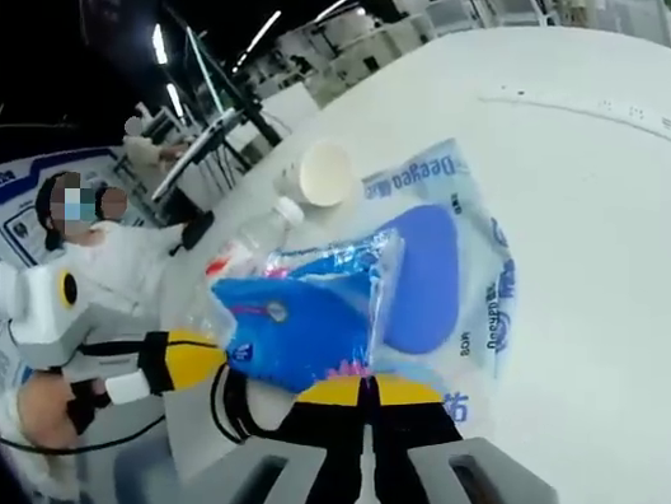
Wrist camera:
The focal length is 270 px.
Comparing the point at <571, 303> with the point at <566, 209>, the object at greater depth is the point at <566, 209>.
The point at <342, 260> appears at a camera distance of 163 millimetres.
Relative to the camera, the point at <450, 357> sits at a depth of 124 millimetres.
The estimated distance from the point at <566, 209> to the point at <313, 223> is 240 millimetres.
